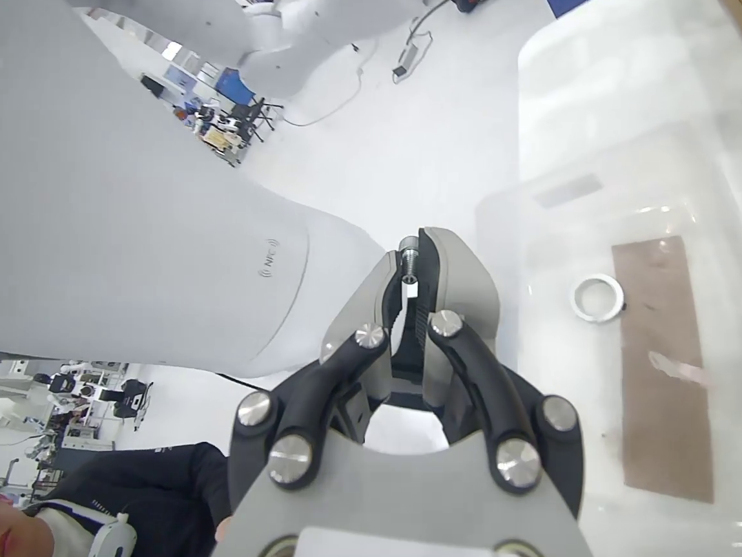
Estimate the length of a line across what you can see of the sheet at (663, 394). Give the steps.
Real size ≈ 21.5 cm
Edges: (655, 239), (669, 494)
Size in pixels = √((669 − 655)² + (494 − 239)²) = 255 px
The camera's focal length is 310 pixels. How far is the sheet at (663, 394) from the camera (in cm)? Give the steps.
Depth = focal length × real size / size in pixels = 310 × 21.5 / 255 = 26.1 cm
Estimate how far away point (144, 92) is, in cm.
22.5
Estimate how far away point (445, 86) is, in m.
2.21
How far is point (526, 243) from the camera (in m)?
0.38
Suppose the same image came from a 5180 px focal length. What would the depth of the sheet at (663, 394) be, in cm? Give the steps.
Depth = focal length × real size / size in pixels = 5180 × 21.5 / 255 = 436.7 cm
